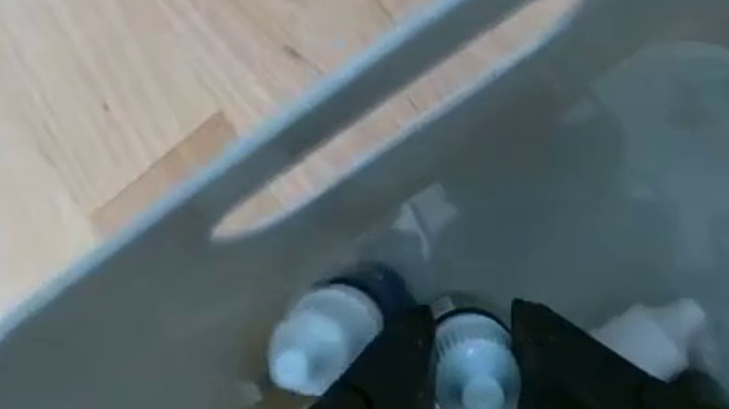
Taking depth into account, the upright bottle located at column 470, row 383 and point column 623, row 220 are 57 mm apart.
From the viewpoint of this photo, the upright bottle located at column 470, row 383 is 89 mm away.
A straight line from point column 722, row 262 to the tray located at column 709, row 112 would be 30 mm long.
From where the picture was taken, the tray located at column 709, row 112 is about 118 mm away.
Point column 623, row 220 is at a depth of 124 mm.
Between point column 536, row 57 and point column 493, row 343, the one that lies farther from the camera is point column 536, row 57.
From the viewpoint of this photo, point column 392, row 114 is 137 mm away.
